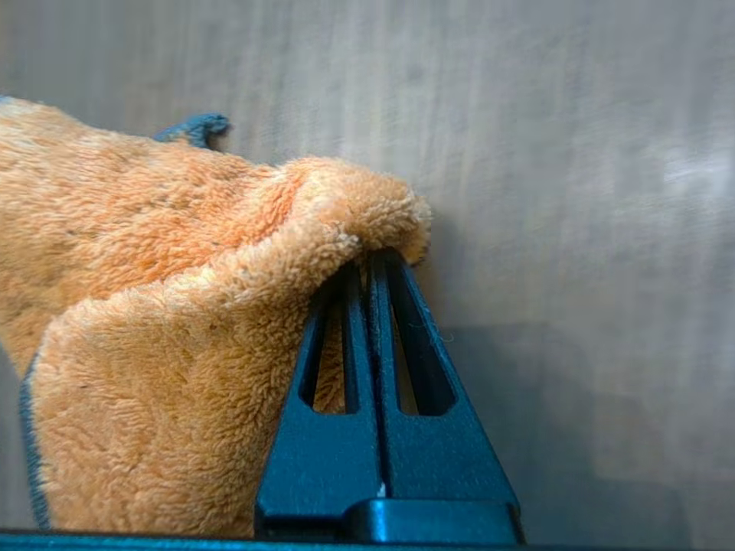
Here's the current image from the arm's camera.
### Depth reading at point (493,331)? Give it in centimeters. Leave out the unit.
16.0

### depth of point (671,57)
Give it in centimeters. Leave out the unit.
13.8

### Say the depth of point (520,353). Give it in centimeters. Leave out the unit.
15.7

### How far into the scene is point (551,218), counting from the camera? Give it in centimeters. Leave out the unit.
15.2

